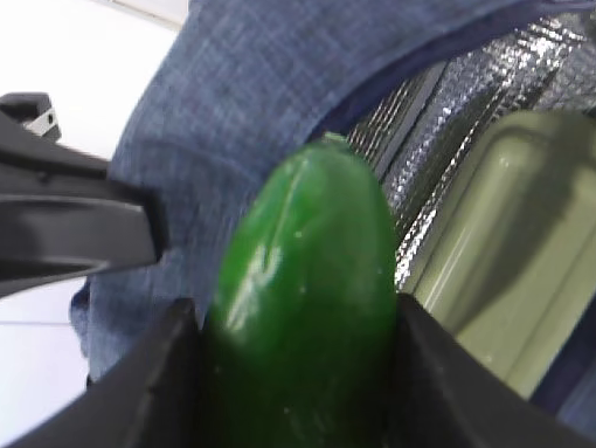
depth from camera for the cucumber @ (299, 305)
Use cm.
Around 9.5 centimeters
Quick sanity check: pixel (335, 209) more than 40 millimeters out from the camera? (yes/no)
Yes
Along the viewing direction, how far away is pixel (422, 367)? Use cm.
Around 9.0 centimeters
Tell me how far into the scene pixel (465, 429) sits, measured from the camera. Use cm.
Around 7.3 centimeters
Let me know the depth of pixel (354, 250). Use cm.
Around 9.7 centimeters
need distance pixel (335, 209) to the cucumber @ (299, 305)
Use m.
Around 0.017 meters
